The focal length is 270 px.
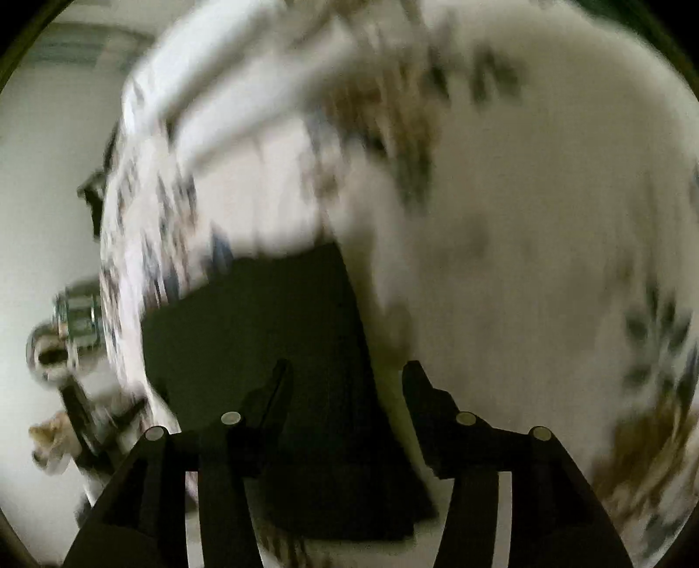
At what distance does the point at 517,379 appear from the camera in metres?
0.124

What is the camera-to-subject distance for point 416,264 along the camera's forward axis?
14.5cm

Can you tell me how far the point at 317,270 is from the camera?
0.575 feet

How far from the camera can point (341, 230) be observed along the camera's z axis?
0.164 metres

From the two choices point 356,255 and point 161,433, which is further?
point 356,255

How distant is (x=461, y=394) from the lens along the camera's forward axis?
140mm

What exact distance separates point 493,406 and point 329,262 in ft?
0.449

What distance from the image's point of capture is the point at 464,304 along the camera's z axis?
0.134 m

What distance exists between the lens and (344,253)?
165 mm

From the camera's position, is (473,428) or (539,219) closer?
(473,428)

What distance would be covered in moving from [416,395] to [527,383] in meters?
0.085

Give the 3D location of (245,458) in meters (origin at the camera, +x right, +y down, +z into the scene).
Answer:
(-0.030, 0.048, 0.067)

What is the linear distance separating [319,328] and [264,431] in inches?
4.00

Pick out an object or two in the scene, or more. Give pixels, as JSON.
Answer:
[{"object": "bedspread", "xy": [524, 240]}]

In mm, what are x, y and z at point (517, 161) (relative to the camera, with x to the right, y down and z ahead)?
(94, -75, 108)

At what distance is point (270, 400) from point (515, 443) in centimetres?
8.8

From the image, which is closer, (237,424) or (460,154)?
(237,424)

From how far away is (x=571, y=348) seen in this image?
0.350 feet
